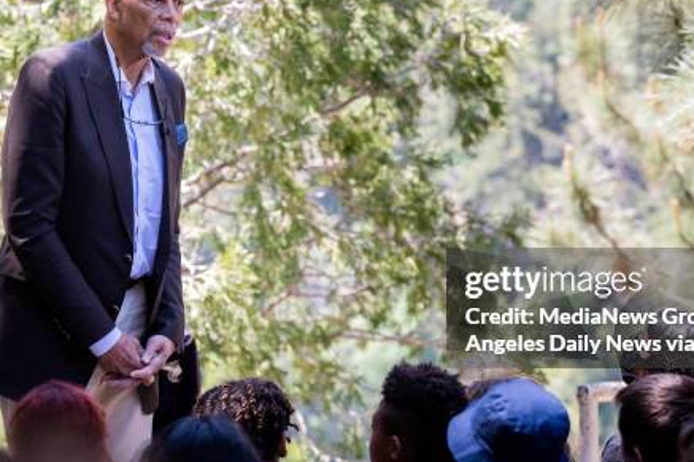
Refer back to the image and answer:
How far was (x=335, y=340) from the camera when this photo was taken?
1705 cm

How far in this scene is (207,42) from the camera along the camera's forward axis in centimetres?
1482

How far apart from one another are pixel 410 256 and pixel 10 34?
2938 millimetres

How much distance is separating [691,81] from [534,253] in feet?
8.22

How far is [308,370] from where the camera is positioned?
54.8 feet

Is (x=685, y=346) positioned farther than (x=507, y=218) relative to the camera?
No

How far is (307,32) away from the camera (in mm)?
14795

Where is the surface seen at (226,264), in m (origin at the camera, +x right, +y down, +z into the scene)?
(-0.60, 0.16, 14.11)

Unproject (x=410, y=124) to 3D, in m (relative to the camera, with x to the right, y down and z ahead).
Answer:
(0.36, -0.60, 16.17)

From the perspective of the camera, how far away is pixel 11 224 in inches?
231

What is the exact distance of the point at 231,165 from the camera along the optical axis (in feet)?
51.0

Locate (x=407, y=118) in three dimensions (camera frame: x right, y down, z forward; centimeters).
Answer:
(34, -64, 1612)

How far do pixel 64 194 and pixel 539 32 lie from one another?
209ft

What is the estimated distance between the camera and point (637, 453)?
220 inches

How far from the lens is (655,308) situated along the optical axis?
7241 millimetres

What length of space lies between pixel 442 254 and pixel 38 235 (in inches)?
405

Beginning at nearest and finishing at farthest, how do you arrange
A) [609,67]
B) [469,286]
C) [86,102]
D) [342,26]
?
1. [86,102]
2. [469,286]
3. [342,26]
4. [609,67]

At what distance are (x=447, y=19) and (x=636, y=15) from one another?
1.37 m

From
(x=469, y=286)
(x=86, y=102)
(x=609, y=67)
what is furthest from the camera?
(x=609, y=67)

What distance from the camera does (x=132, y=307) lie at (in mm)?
6211

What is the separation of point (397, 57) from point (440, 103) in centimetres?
4349

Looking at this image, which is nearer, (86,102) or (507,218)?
(86,102)

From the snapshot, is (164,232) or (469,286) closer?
(164,232)
